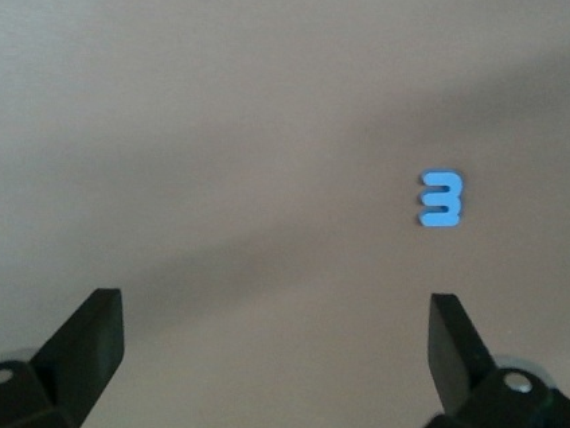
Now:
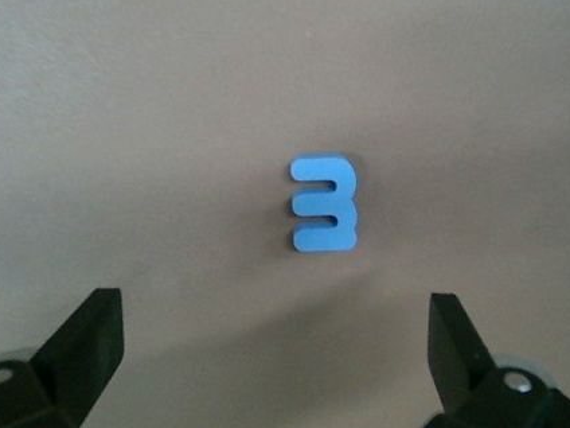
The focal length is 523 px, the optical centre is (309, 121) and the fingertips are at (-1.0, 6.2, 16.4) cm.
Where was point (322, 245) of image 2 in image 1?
[437, 222]
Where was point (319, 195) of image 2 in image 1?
[438, 194]
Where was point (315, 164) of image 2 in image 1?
[437, 176]
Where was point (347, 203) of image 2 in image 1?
[455, 199]
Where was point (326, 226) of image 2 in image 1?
[440, 212]
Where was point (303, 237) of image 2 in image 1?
[426, 217]
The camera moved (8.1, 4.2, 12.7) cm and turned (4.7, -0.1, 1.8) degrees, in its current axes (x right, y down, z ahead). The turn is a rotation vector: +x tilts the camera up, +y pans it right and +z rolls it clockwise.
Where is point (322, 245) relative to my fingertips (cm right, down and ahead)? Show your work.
Match in image 1: (437, 222)
Lens distortion: small
Corrected for the turn = (437, 222) rotated by (-4.7, 0.1, -1.8) degrees = (444, 263)
Parallax in x = 444 − 322 = 122 px
Pixels from centre = 444 − 309 = 135 px
Depth = (focal length × move right − pixels from centre × move ahead) ÷ parallax = (523 × 8.1 − 135 × 12.7) ÷ 122 = (4236.3 − 1714.5) ÷ 122 = 2521.8 ÷ 122 = 20.7 cm
Right of the camera = (x − centre x) × depth ÷ focal length = (322 − 309) × 20.7 ÷ 523 = 0.5 cm
Down from the camera = (y − centre y) × depth ÷ focal length = (245 − 121) × 20.7 ÷ 523 = 4.9 cm
Offset = (right, down, depth) − fingertips = (0.5, 4.9, 20.7) − (-1.0, 6.2, 16.4) = (1.5, -1.3, 4.3) cm
Between the fingers? no
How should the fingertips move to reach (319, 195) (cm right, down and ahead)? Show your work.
Match in image 1: (438, 194)
Lens distortion: small
Corrected for the turn = (438, 194) rotated by (-4.7, 0.1, -1.8) degrees = (444, 234)
Parallax in x = 444 − 319 = 125 px
Pixels from centre = 444 − 309 = 135 px
Depth = (focal length × move right − pixels from centre × move ahead) ÷ parallax = (523 × 8.1 − 135 × 12.7) ÷ 125 = (4236.3 − 1714.5) ÷ 125 = 2521.8 ÷ 125 = 20.2 cm
Right of the camera = (x − centre x) × depth ÷ focal length = (319 − 309) × 20.2 ÷ 523 = 0.4 cm
Down from the camera = (y − centre y) × depth ÷ focal length = (195 − 121) × 20.2 ÷ 523 = 2.9 cm
Offset = (right, down, depth) − fingertips = (0.4, 2.9, 20.2) − (-1.0, 6.2, 16.4) = (1.4, -3.3, 3.8) cm
Between the fingers? no
